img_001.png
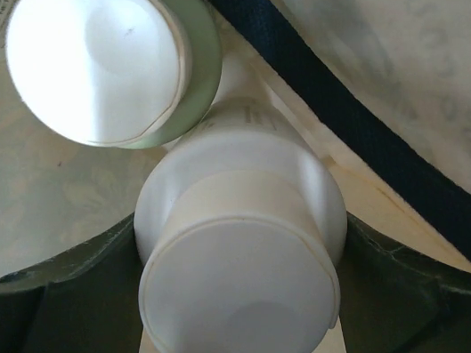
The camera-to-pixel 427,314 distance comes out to 6.2 centimetres.
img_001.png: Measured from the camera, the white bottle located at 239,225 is 8.0 centimetres away.
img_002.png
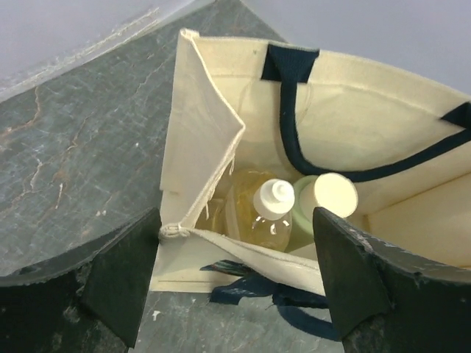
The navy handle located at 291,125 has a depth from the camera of 24.9 centimetres.
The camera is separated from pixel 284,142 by 27.1 centimetres.
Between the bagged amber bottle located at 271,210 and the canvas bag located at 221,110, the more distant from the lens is the bagged amber bottle.
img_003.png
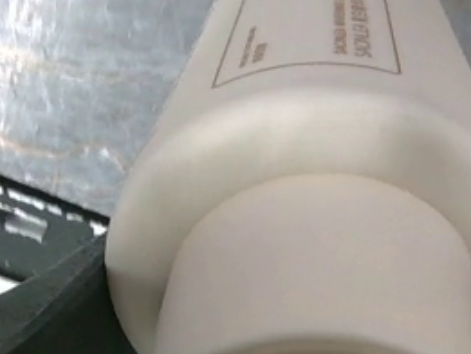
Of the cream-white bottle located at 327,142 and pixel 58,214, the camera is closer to the cream-white bottle located at 327,142.
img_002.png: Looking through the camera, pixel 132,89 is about 44.4 centimetres away.
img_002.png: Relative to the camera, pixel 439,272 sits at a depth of 6.9 centimetres.
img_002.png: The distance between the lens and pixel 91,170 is 38.0 centimetres.
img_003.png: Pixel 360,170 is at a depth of 10.5 centimetres.
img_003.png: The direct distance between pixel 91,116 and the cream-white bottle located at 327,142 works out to 26.4 centimetres.
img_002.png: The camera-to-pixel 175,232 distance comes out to 13.3 centimetres.
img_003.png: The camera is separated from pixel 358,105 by 10.4 centimetres.
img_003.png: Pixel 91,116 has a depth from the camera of 35.5 centimetres.
